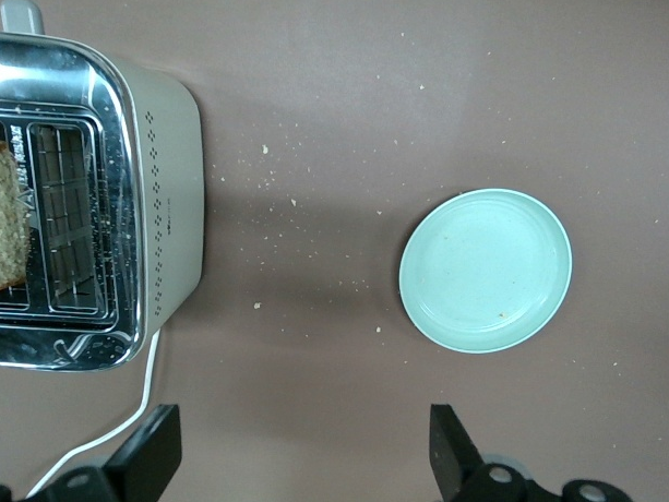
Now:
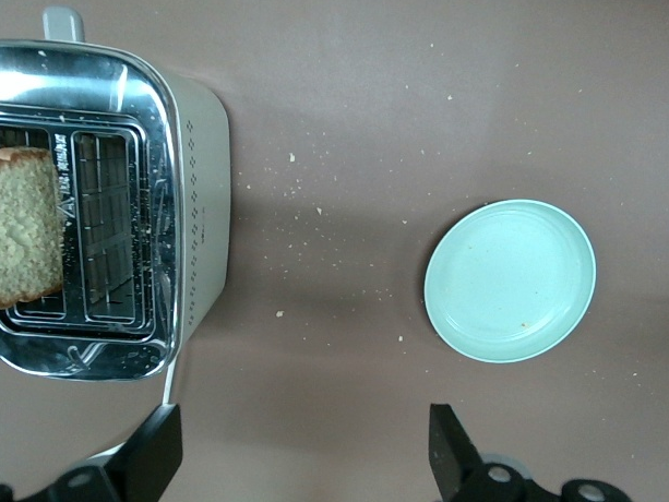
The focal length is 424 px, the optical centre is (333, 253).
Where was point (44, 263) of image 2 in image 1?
[7, 255]
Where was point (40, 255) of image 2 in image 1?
[3, 247]
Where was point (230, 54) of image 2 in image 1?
[201, 46]
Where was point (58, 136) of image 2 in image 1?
[14, 128]
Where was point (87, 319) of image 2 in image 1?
[51, 309]
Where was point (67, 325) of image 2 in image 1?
[31, 316]
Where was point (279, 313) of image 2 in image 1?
[257, 305]
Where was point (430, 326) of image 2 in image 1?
[407, 317]
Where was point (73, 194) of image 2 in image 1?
[32, 186]
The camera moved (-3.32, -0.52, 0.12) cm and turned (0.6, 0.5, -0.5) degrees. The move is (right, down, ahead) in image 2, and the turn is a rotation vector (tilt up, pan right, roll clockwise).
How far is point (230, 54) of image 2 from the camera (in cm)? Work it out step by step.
In image 1: (201, 46)
Lens distortion: small
With the camera's turn undone = (201, 46) rotated by (-0.6, -0.5, 0.5) degrees = (199, 50)
Shift in x = 199 − 230 = -31 px
Pixels from centre = 199 − 333 = -134 px
Depth = (focal length × move right − pixels from centre × move ahead) / shift = (424 × (-3.32) − (-134) × 0.12) / (-31) = (-1407.68 − (-16.08)) / (-31) = -1391.6 / (-31) = 44.9 cm
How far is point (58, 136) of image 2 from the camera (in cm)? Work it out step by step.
In image 1: (14, 128)
Lens distortion: small
With the camera's turn undone = (14, 128) rotated by (-0.6, -0.5, 0.5) degrees = (10, 129)
Shift in x = 10 − 58 = -48 px
Pixels from centre = 10 − 333 = -323 px
Depth = (focal length × move right − pixels from centre × move ahead) / shift = (424 × (-3.32) − (-323) × 0.12) / (-48) = (-1407.68 − (-38.76)) / (-48) = -1368.92 / (-48) = 28.5 cm
